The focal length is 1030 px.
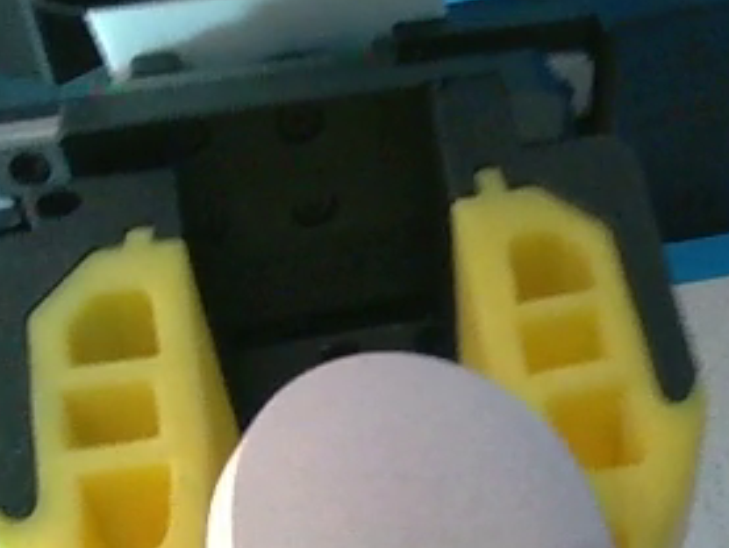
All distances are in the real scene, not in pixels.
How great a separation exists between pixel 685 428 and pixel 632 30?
62.7cm

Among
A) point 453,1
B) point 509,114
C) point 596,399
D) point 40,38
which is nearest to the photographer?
point 596,399

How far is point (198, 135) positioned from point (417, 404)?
0.066 meters

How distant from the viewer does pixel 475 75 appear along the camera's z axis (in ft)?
0.487

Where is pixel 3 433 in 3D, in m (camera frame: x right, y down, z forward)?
(-0.041, 0.019, 0.123)

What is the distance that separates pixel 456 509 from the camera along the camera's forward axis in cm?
9.4

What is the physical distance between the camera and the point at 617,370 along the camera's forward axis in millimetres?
123

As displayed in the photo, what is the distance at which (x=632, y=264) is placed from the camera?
13.0 cm

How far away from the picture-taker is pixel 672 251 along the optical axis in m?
0.761

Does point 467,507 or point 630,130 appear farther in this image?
point 630,130

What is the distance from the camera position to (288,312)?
0.170 metres

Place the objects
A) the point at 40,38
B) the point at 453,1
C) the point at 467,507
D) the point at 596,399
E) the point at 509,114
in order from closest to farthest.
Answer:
the point at 467,507 < the point at 596,399 < the point at 509,114 < the point at 40,38 < the point at 453,1

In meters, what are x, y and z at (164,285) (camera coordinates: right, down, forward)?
(-0.024, 0.002, 0.131)

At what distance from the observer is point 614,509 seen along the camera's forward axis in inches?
4.55

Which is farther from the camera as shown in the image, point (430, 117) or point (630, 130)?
point (630, 130)

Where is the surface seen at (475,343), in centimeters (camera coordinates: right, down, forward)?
(1.5, 0.9, 13.3)

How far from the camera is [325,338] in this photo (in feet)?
0.570

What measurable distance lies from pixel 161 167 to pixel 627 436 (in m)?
0.075

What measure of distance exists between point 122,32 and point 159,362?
0.189 ft

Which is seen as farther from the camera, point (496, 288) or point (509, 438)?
point (496, 288)

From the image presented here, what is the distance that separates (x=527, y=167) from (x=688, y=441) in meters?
0.042

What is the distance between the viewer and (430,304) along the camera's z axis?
0.567 feet

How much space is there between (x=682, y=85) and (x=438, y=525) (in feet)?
2.227
